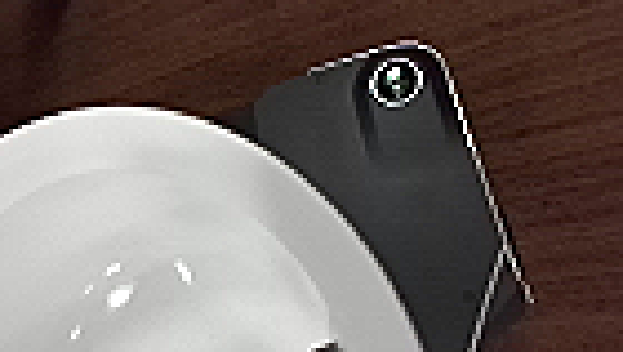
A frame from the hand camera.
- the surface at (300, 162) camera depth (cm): 46.4
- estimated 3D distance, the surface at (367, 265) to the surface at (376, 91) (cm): 33.7
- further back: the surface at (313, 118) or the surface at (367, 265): surface at (313, 118)
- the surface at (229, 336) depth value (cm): 15.6
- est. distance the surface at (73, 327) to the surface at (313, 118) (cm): 35.4
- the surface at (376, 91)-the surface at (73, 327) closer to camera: surface at (73, 327)
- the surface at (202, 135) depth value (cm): 14.5
